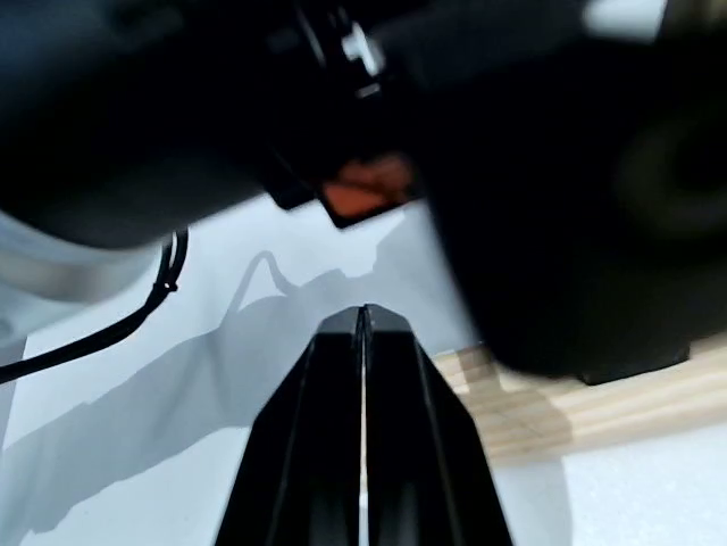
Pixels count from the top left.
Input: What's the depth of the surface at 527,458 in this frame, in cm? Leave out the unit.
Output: 11.9
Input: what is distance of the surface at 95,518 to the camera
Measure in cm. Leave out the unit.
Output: 19.1
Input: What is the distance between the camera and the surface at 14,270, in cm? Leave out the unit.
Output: 6.7
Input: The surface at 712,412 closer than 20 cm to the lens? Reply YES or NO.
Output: YES
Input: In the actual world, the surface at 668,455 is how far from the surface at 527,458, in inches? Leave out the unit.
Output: 1.6
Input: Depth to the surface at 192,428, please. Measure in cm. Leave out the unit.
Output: 19.5
